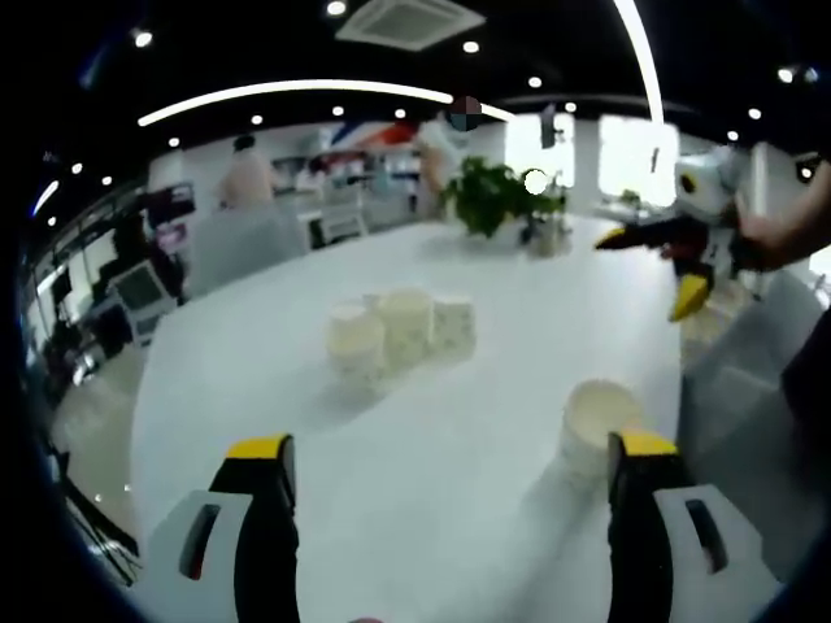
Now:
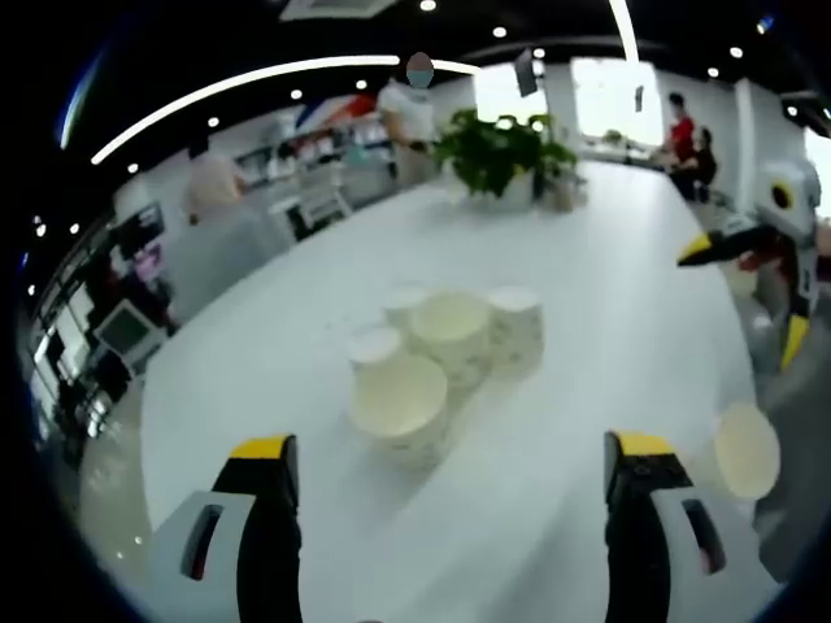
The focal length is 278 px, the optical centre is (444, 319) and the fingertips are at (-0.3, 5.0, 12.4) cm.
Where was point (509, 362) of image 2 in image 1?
[444, 346]
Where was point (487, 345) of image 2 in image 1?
[431, 333]
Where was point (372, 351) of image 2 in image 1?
[346, 313]
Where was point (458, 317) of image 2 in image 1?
[410, 304]
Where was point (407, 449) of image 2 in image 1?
[349, 373]
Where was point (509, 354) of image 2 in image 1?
[444, 339]
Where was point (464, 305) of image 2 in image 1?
[416, 296]
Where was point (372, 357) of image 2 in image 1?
[345, 317]
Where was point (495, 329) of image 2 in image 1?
[437, 320]
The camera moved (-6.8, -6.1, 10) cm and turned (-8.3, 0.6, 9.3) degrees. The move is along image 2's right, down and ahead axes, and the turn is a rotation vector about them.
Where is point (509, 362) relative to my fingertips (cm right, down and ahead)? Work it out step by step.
Match in image 1: (444, 346)
Lens distortion: small
Without the rotation = (444, 346) rotated by (8.3, -0.6, -9.3) degrees = (442, 306)
Parallax in x = 442 - 509 = -67 px
Pixels from centre = 442 - 444 = -2 px
Depth = (focal length × move right - pixels from centre × move ahead) / parallax = (278 × (-6.8) - (-2) × 10) / (-67) = (-1890.4 - (-20)) / (-67) = -1870.4 / (-67) = 27.9 cm
Right of the camera ≈ 6.7 cm
Down from the camera ≈ 4.5 cm
From the fingertips = (right, down, depth) - fingertips = (6.7, 4.5, 27.9) - (-0.3, 5.0, 12.4) = (7.0, -0.5, 15.5) cm
Would closing now pinch that exact spot? no
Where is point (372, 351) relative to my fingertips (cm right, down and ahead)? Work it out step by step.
Match in image 1: (346, 313)
Lens distortion: small
Without the rotation = (346, 313) rotated by (8.3, -0.6, -9.3) degrees = (339, 289)
Parallax in y = 289 - 351 = -62 px
Pixels from centre = 289 - 319 = -30 px
Depth = (focal length × move down - pixels from centre × move ahead) / parallax = (278 × (-6.1) - (-30) × 10) / (-62) = (-1695.8 - (-300)) / (-62) = -1395.8 / (-62) = 22.5 cm
Right of the camera ≈ -6.1 cm
Down from the camera ≈ 2.7 cm
From the fingertips = (right, down, depth) - fingertips = (-6.1, 2.7, 22.5) - (-0.3, 5.0, 12.4) = (-5.8, -2.3, 10.1) cm
Would closing now pinch that exact spot? no
